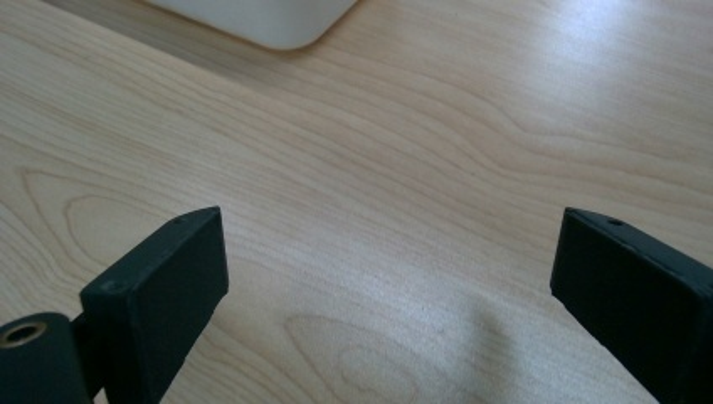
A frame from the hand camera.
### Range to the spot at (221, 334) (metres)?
It's 0.114 m away.

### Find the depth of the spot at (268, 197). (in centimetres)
Looks like 14.2 cm.

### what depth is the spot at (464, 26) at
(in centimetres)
Maybe 20.4 cm.

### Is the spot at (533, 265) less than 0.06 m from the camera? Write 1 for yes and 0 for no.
0

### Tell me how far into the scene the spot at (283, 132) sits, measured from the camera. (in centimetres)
16.1 cm.

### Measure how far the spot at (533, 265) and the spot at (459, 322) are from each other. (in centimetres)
About 3.5 cm, straight-line.

